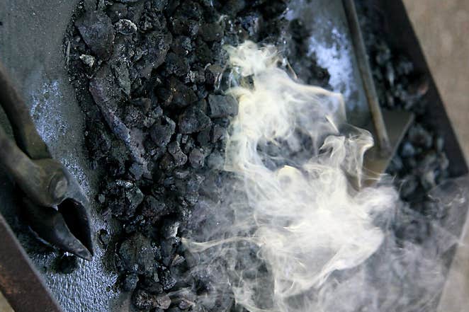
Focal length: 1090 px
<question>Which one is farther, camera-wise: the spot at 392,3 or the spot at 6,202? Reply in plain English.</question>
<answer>Checking the spot at 392,3 against the spot at 6,202, the farther from the camera turns out to be the spot at 392,3.</answer>
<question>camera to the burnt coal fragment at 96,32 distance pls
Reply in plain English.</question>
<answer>The picture puts the burnt coal fragment at 96,32 at a depth of 4.3 feet.</answer>
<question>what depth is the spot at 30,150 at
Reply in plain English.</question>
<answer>The depth of the spot at 30,150 is 4.0 feet.</answer>
